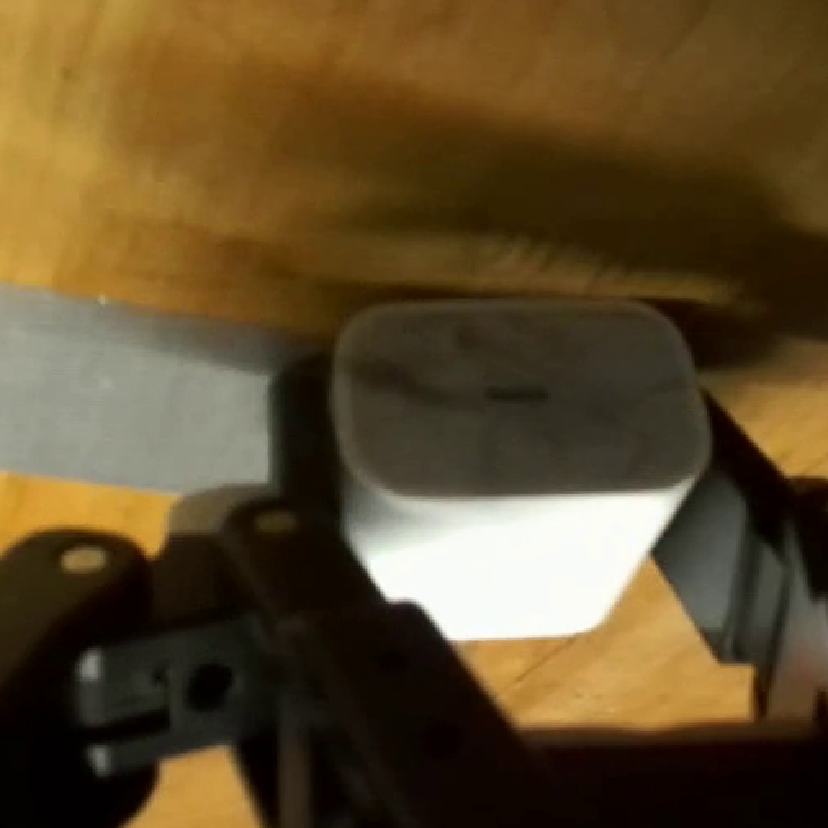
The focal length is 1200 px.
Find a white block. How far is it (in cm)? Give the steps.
Position in the image: (521, 418)
Opposite edges: (342, 474), (705, 462)
Size in pixels = √((705 − 342)² + (474 − 462)²) = 363 px
Real size ≈ 4.3 cm
Distance from the camera = focal length × real size ÷ size in pixels = 1200 × 4.3 ÷ 363 = 14.2 cm
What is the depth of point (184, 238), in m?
0.145
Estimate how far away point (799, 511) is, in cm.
12.6
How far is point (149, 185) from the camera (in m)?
0.137
